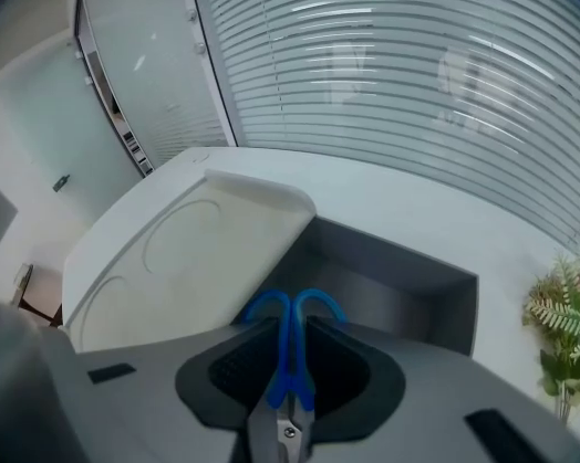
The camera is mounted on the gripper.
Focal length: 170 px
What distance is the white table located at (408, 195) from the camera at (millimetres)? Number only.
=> 211
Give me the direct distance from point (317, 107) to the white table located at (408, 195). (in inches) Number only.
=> 9.4
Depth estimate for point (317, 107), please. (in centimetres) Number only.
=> 28.9
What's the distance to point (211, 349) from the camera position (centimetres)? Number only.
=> 5.9
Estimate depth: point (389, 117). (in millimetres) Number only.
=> 233
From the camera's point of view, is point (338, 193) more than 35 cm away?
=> No
